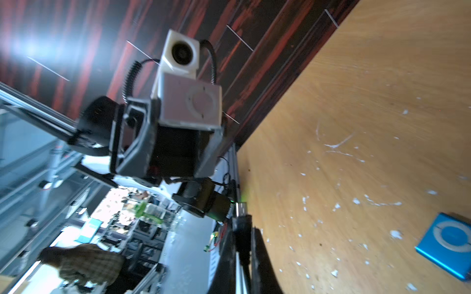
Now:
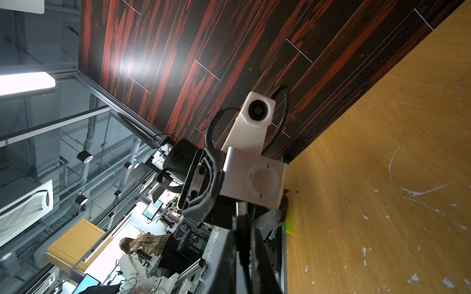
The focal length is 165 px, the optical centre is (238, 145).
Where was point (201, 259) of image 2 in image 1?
[158, 264]
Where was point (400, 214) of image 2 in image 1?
[326, 164]
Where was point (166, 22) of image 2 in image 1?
out of view
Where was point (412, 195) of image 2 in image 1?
[332, 148]
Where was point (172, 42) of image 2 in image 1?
[95, 18]
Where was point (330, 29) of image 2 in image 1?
[265, 20]
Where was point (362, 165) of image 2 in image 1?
[298, 135]
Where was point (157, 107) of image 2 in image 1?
[81, 99]
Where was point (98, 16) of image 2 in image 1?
out of view
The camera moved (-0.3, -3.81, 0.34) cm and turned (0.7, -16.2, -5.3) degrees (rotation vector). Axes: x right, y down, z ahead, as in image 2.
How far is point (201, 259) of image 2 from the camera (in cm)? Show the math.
Match in image 1: (158, 264)
Lens distortion: small, but non-square pixels can throw off triangulation
Depth by eye ≈ 75.8 cm
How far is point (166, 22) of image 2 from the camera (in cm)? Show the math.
Match in image 1: out of view, so can't triangulate
Depth by eye ≈ 56.7 cm
